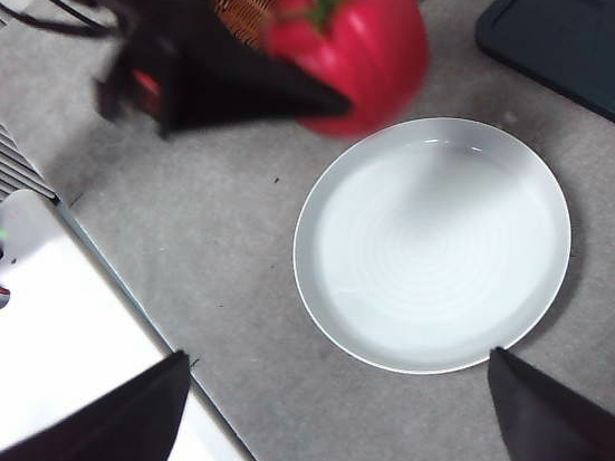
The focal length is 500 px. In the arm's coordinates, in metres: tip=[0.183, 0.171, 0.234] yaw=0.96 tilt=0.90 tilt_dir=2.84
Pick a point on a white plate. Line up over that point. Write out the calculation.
White plate: pixel (433, 239)
Going straight down, the gripper lands at: (462, 446)
Offset right in the picture: about -0.004 m
Offset up in the picture: about 0.134 m
Picture right, in the arm's axes = (cos(yaw), sin(yaw)) = (cos(0.96), sin(0.96)) = (0.574, 0.819)
Picture up, in the arm's axes = (-sin(yaw), cos(yaw)) = (-0.819, 0.574)
Move = offset right * picture right + offset up * picture up = -0.004 * (0.574, 0.819) + 0.134 * (-0.819, 0.574) = (-0.112, 0.074) m
Target = tip + move = (0.183, 0.171) + (-0.112, 0.074) = (0.071, 0.245) m
Distance to move = sqrt((-0.112)^2 + 0.074^2) = 0.134 m
Lined up before moving (within 0.02 m)? 0.134 >= 0.02, so no
